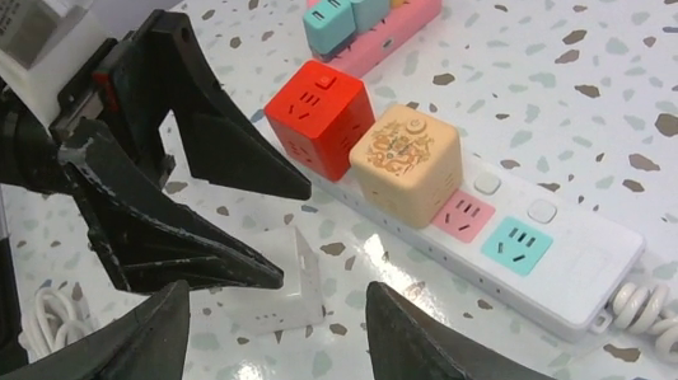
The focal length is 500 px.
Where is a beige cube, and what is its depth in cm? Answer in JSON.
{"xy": [407, 163], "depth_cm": 32.0}
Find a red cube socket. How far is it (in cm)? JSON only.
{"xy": [319, 115], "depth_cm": 36.2}
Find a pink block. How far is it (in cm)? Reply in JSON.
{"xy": [407, 19], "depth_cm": 46.6}
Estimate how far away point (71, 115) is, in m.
0.211
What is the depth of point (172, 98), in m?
0.268
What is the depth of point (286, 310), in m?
0.356
